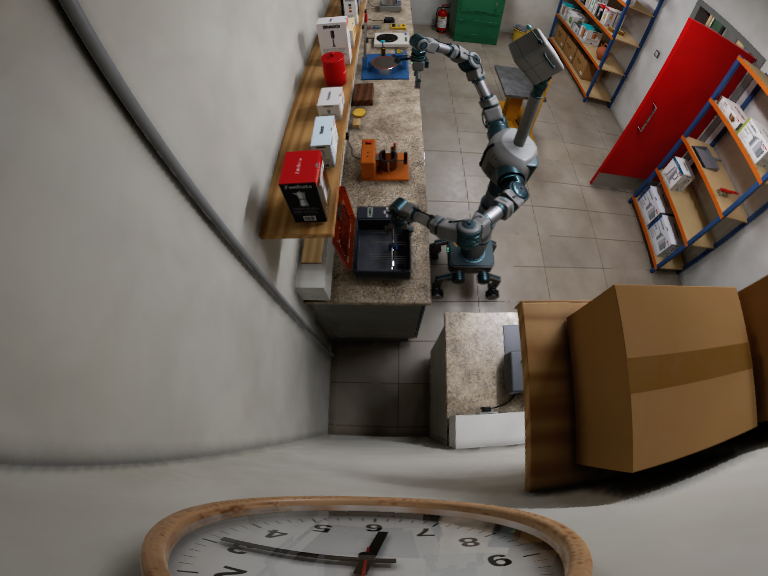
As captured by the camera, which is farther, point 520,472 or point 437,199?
point 437,199

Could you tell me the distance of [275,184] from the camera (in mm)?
1186

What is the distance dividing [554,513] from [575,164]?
12.248 ft

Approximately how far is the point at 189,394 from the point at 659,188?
394.8 cm

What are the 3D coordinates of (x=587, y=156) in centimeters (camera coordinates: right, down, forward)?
(227.8, -147.2, 320.0)

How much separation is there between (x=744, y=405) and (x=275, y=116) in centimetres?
159.6

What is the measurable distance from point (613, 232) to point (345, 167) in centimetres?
262.6

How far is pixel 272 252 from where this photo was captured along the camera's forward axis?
1.264 meters

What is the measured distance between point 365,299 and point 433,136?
234.2cm

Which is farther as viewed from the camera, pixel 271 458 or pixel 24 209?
pixel 271 458

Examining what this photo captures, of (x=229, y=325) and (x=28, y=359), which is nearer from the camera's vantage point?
(x=28, y=359)

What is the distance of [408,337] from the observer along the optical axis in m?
2.404

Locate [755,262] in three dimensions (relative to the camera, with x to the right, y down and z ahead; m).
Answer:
(3.029, -0.208, 1.620)

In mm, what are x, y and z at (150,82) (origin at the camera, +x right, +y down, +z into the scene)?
(-449, -395, 472)

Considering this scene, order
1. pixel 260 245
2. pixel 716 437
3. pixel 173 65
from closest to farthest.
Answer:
pixel 716 437
pixel 173 65
pixel 260 245

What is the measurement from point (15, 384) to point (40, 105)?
0.364 metres

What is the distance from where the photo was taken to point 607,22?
264.2 cm

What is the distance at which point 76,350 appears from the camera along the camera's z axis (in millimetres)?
362

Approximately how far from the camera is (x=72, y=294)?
1.177 feet

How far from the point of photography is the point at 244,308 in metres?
1.014

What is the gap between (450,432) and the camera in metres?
1.413

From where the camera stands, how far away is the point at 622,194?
3.009 m

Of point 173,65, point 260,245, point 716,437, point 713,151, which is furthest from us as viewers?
point 713,151
